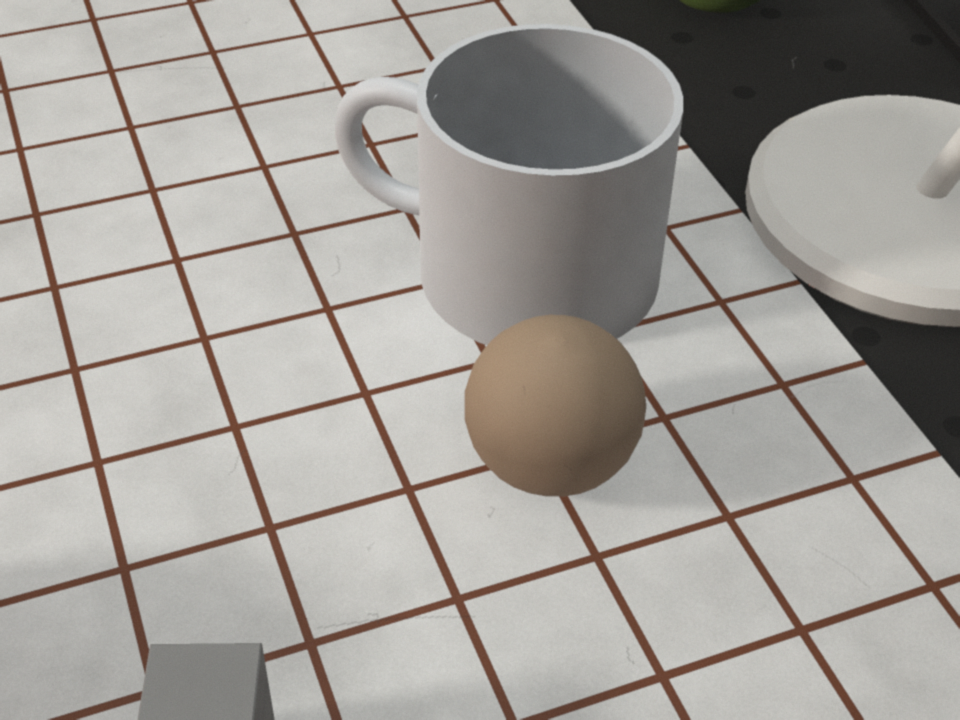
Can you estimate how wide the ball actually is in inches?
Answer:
The estimated width of the ball is 2.2 in.
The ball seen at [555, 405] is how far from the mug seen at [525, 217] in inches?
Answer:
Taking depth into account, the mug seen at [525, 217] and the ball seen at [555, 405] are 2.9 in apart.
